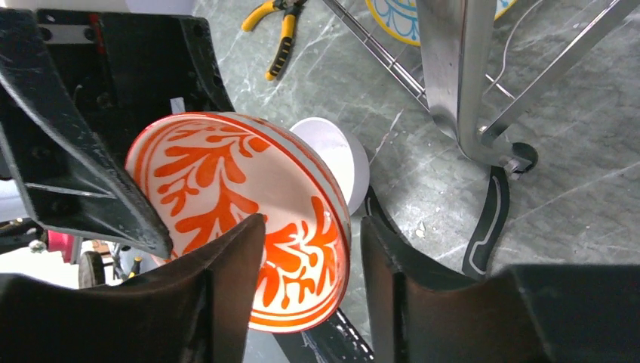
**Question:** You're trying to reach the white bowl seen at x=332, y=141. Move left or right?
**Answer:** Right

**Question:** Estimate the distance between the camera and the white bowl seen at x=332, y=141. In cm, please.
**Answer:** 35.2 centimeters

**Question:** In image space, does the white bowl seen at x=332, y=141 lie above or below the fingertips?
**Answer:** Above

